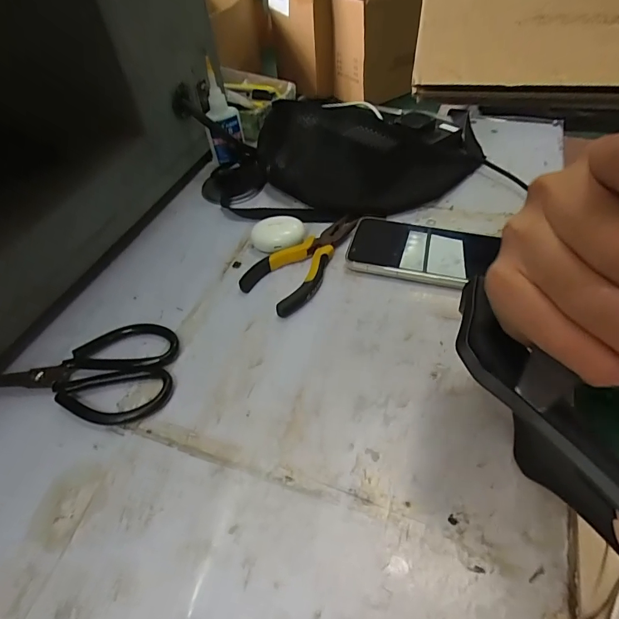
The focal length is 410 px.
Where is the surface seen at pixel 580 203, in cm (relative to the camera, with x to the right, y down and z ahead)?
(11.2, -4.4, 17.0)

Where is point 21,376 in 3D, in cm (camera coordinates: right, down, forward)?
(-25.2, 5.9, 36.2)

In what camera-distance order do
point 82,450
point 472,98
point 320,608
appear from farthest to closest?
point 472,98 > point 82,450 > point 320,608

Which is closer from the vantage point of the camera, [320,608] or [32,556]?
[320,608]

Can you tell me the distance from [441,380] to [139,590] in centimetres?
25.6

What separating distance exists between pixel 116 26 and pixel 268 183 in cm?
21.9

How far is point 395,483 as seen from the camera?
0.943ft

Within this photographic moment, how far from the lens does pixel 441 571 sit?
9.97 inches

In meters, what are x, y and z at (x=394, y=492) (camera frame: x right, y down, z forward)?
(0.058, 0.126, 0.284)

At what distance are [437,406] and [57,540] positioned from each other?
28.5 centimetres

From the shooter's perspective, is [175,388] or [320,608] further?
[175,388]

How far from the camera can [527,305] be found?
0.586 ft

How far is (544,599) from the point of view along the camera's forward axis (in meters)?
0.240

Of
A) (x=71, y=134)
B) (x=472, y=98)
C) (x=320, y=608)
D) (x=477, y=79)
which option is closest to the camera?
(x=320, y=608)

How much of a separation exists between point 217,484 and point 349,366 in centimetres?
13.9

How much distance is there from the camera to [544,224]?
7.07 inches

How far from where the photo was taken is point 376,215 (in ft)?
1.536

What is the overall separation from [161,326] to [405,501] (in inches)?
10.38

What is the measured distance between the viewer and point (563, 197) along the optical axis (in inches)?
7.02

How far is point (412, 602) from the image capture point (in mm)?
246

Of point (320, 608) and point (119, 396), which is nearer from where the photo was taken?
point (320, 608)

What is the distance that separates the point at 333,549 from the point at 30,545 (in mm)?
205

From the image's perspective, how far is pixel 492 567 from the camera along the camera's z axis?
0.824 ft
